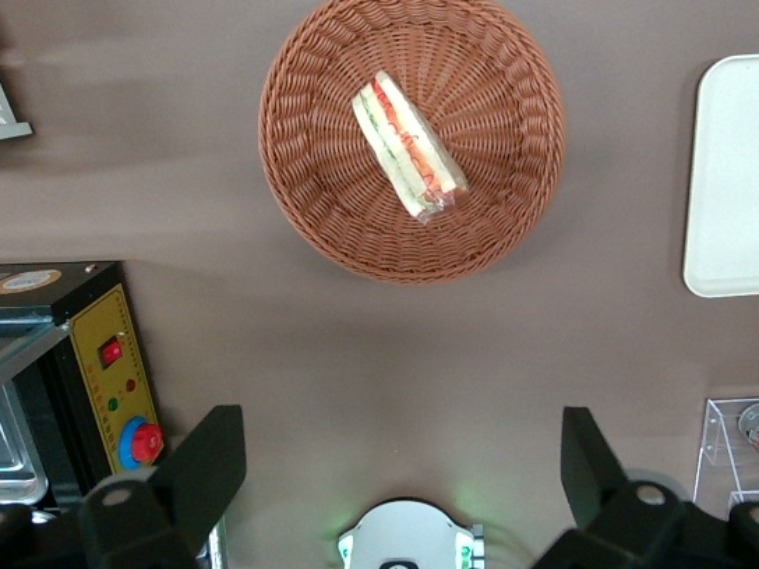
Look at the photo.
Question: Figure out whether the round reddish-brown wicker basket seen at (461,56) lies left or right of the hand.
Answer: right

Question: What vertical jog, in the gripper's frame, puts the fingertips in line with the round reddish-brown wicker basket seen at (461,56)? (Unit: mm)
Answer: up: 169 mm

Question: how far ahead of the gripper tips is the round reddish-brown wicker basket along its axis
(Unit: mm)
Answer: 395 mm

